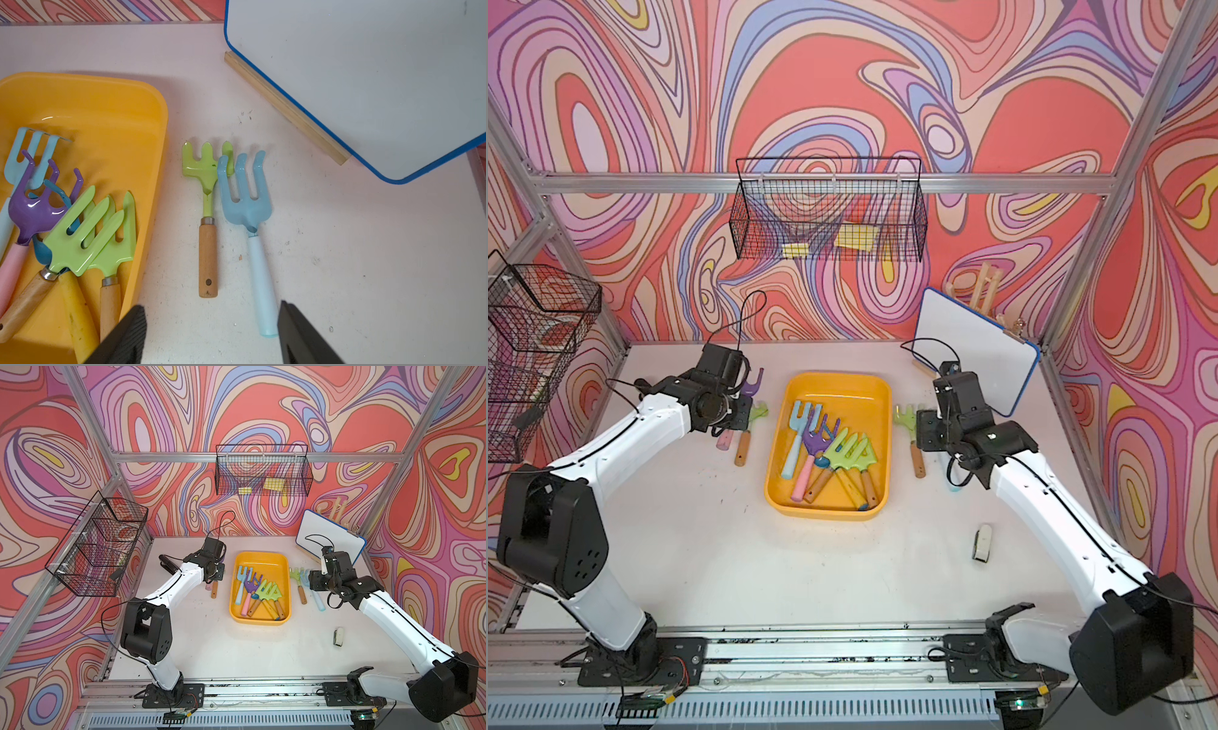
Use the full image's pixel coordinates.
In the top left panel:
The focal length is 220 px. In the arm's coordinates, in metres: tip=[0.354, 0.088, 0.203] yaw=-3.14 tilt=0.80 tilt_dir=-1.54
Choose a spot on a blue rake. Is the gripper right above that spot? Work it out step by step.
Blue rake: at (247, 201)
Going straight down, the gripper lands at: (221, 288)
Offset right in the image ~ 0.034 m
Offset up in the image ~ 0.100 m
Image right, in the arm's axes = (cos(yaw), sin(yaw)) = (cos(-3.14), sin(-3.14)) = (-1.000, -0.002)
Image up, in the arm's axes = (-sin(yaw), cos(yaw)) = (0.002, -1.000)
Move = offset right * image right + offset up * image up = 0.034 * (-1.000, -0.002) + 0.100 * (0.002, -1.000) = (-0.034, -0.100) m
New position = tip + move = (0.354, 0.088) + (-0.034, -0.100) = (0.320, -0.012) m
Length of the move = sqrt((-0.034)**2 + (-0.100)**2) = 0.106 m
Lined up (within 0.02 m)? 0.106 >= 0.02, so no
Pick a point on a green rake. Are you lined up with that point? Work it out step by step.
Green rake: at (206, 184)
Going straight down, the gripper lands at: (221, 288)
Offset right in the image ~ -0.020 m
Offset up in the image ~ 0.123 m
Image right, in the arm's axes = (cos(yaw), sin(yaw)) = (cos(-3.14), sin(-3.14)) = (-1.000, -0.002)
Image up, in the arm's axes = (-sin(yaw), cos(yaw)) = (0.002, -1.000)
Move = offset right * image right + offset up * image up = -0.020 * (-1.000, -0.002) + 0.123 * (0.002, -1.000) = (0.020, -0.123) m
New position = tip + move = (0.354, 0.088) + (0.020, -0.123) = (0.374, -0.035) m
Length of the move = sqrt(0.020**2 + (-0.123)**2) = 0.125 m
Lined up (within 0.02 m)? 0.125 >= 0.02, so no
